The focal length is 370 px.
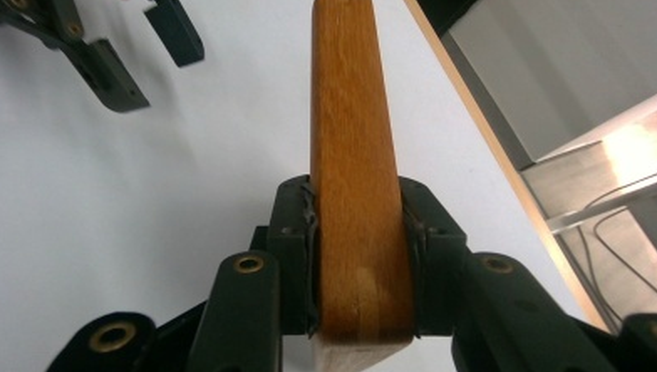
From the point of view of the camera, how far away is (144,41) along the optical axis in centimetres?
26.8

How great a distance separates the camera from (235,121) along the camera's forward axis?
277 mm

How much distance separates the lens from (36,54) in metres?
0.225

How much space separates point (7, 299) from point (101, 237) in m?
0.048

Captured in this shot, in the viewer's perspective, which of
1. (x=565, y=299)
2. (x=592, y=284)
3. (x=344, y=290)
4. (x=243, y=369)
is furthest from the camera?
(x=592, y=284)

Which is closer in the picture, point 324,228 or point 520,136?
point 324,228

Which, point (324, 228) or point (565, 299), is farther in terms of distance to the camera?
point (565, 299)

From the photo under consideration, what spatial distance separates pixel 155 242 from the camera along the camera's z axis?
0.213 meters

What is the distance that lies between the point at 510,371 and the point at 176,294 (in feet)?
0.640

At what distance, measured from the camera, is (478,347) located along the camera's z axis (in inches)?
2.47

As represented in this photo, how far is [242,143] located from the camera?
271 mm

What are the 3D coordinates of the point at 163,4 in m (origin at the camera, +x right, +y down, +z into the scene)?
(-0.098, -0.108, 0.213)

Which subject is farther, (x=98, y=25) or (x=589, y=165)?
(x=589, y=165)

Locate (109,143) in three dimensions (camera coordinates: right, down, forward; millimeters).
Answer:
(-138, -27, 225)

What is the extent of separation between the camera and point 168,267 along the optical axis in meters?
0.211

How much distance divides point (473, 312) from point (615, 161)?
9.084 feet

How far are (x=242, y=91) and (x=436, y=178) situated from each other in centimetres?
19.8

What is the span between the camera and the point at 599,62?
1380 millimetres

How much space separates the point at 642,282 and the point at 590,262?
1.162 ft

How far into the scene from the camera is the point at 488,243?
35.0cm

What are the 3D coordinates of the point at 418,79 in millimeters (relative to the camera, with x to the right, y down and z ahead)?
(102, -121, 417)

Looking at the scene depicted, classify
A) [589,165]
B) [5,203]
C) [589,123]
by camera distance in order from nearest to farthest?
[5,203] → [589,123] → [589,165]

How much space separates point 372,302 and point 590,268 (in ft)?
6.498
